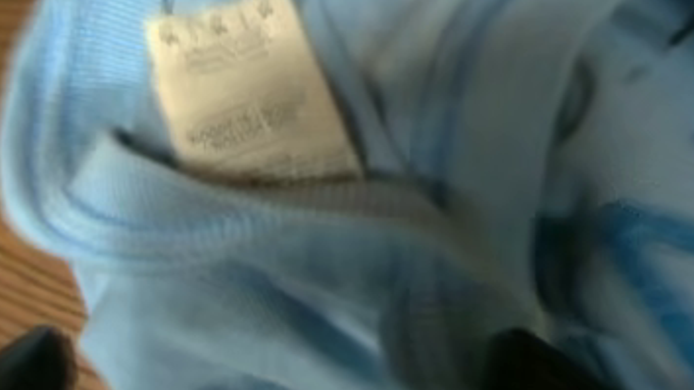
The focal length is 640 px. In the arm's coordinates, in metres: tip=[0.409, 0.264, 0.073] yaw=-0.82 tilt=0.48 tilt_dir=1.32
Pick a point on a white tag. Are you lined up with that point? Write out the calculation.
White tag: at (251, 114)
Going straight down, the gripper lands at: (338, 279)
Error right in the image ≈ -0.025 m
Error up in the image ≈ 0.036 m
Image right, in the arm's axes = (cos(yaw), sin(yaw)) = (cos(-0.82), sin(-0.82)) = (0.682, -0.731)
Image up, in the arm's axes = (-sin(yaw), cos(yaw)) = (0.731, 0.682)
Move = error right × image right + error up × image up = -0.025 × (0.682, -0.731) + 0.036 × (0.731, 0.682) = (0.009, 0.043) m
Target = tip + move = (0.409, 0.264) + (0.009, 0.043) = (0.418, 0.307) m
Distance to move = √(0.009² + 0.043²) = 0.044 m
Lined up (within 0.02 m)? 0.044 ≥ 0.02, so no
